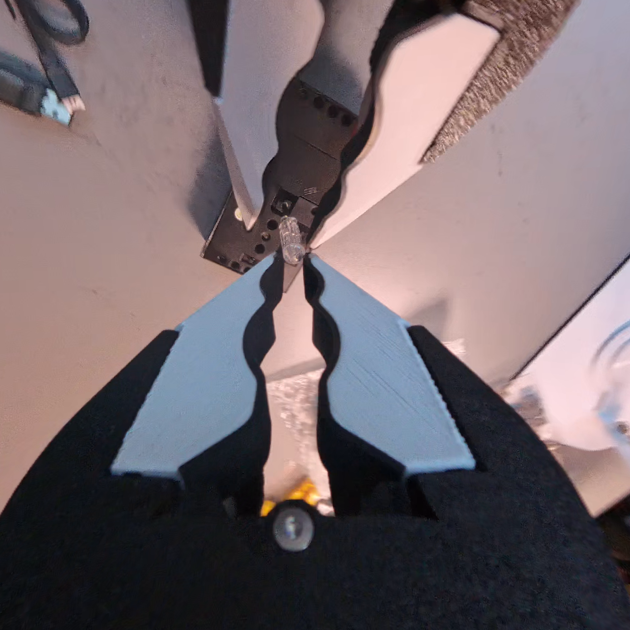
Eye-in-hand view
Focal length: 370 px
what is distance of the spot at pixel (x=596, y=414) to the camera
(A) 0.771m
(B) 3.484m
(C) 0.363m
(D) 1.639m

(C)

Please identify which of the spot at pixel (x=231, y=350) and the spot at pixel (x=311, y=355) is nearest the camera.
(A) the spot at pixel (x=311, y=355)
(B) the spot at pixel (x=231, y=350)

(B)

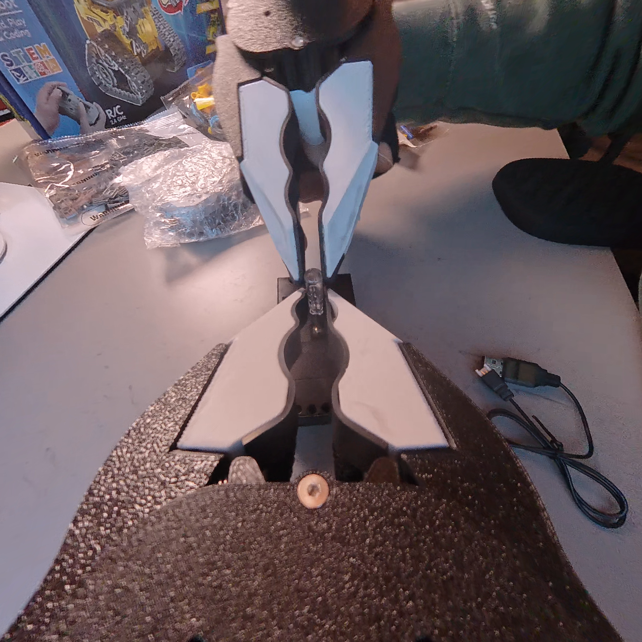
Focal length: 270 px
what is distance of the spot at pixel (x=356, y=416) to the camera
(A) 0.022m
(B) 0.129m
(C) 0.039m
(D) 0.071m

(D)

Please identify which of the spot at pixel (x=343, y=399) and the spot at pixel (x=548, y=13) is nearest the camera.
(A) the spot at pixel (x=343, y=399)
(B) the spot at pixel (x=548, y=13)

(A)

